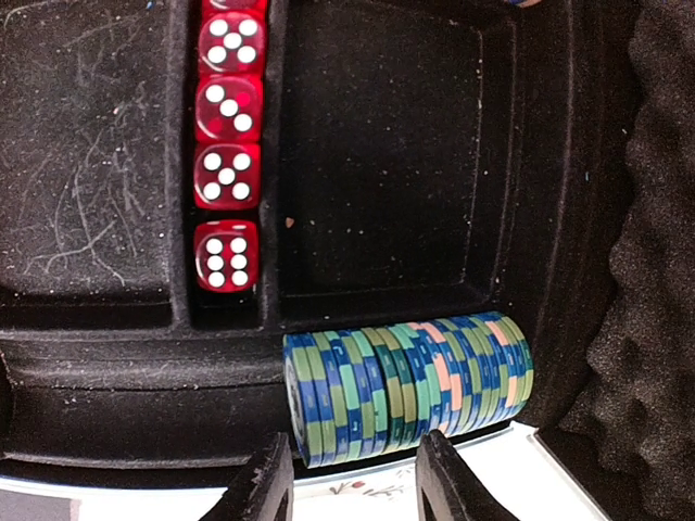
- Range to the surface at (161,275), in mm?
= 97
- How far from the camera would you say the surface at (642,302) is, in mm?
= 89
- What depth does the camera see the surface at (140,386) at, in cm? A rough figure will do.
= 10
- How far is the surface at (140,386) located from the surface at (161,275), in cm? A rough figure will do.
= 4
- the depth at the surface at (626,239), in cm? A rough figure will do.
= 10
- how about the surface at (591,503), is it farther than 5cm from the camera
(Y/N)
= Y
